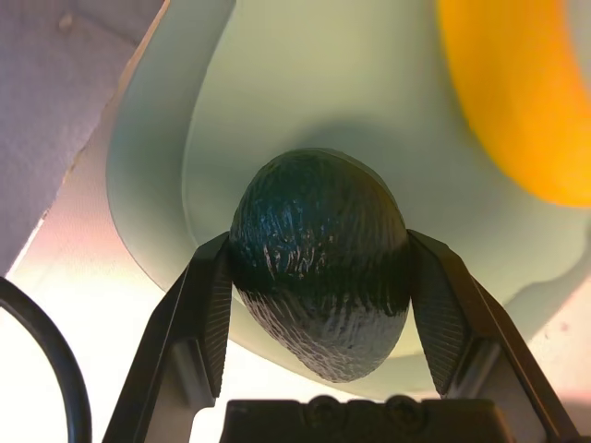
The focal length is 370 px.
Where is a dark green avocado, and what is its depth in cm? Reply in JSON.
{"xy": [319, 242], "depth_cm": 9.9}
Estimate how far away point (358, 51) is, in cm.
13.9
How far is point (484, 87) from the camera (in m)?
0.126
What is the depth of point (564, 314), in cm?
17.5
